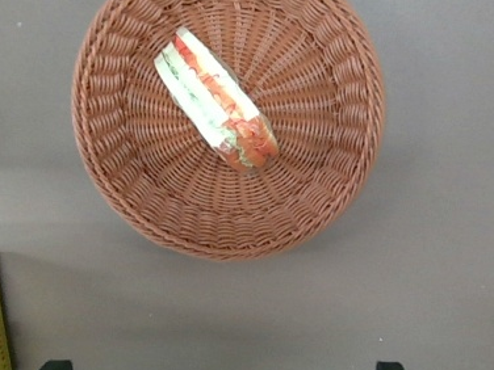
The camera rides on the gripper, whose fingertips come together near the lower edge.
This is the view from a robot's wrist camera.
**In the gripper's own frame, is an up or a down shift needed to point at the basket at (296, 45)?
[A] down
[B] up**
B

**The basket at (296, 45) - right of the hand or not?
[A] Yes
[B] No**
A

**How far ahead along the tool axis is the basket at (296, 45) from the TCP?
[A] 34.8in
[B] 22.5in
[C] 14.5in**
C

